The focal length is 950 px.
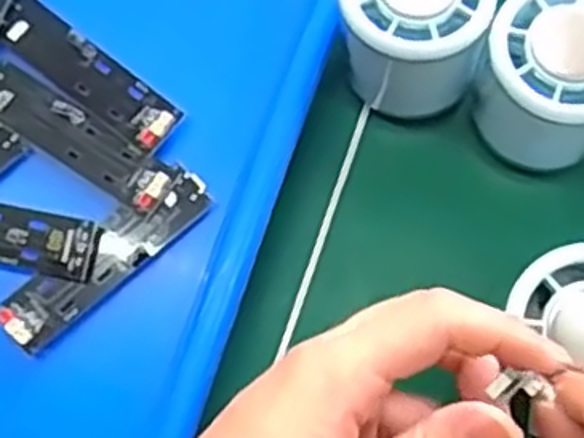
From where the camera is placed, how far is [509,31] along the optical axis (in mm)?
340

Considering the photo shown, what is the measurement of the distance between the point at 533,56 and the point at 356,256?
12.5cm

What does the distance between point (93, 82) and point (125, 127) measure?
0.078ft

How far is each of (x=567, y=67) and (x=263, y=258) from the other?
5.74 inches

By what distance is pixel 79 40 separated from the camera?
40.5cm

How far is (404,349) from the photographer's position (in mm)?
277

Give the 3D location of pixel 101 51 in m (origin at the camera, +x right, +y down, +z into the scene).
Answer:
(-0.077, -0.069, 0.404)

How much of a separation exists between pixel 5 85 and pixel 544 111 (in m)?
0.221

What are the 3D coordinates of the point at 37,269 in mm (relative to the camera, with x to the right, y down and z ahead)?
(-98, 20, 384)

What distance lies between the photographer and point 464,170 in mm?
403

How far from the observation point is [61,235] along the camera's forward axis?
378mm

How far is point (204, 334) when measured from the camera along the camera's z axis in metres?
0.357

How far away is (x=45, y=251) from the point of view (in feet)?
1.260

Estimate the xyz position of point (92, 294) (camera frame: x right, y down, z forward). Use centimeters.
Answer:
(-7.7, 3.0, 38.4)

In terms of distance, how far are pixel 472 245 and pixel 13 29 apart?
21.4cm

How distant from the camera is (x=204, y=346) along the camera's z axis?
1.168 feet

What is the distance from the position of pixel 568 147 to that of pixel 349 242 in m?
0.103
